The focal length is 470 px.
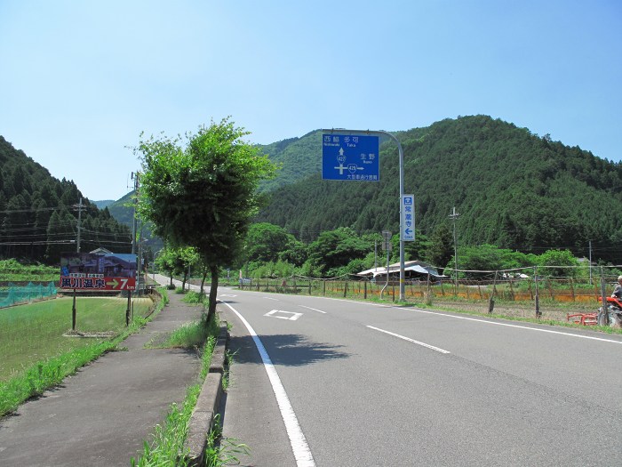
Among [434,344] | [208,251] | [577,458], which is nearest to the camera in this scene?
[577,458]

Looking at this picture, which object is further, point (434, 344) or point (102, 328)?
point (102, 328)

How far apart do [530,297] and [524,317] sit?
8962 millimetres

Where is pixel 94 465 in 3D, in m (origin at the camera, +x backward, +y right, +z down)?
(-3.77, -1.73, 1.86)

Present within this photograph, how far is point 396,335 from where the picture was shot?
10.5m

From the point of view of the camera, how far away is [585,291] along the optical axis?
24.9 meters

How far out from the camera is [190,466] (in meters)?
3.44

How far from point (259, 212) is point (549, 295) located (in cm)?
1891

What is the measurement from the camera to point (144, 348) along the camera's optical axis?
1055cm

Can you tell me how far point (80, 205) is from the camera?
6769cm

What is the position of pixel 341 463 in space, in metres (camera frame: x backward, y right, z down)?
(-3.72, 0.24, 1.82)

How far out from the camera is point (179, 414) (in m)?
4.46

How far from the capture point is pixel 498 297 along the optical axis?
24172mm

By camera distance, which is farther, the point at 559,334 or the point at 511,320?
the point at 511,320

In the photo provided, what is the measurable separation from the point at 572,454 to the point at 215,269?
9.21 metres

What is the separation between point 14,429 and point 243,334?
745 centimetres

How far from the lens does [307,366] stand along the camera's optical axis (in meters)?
7.72

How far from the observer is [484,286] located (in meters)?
27.1

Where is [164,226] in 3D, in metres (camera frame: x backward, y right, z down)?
(-10.72, -3.33, -0.16)

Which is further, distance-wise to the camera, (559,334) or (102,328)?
(102,328)

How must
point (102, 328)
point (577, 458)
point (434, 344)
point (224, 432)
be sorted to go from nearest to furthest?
point (577, 458) → point (224, 432) → point (434, 344) → point (102, 328)

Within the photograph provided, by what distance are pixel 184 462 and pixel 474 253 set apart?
257ft

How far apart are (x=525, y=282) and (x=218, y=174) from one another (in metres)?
20.4
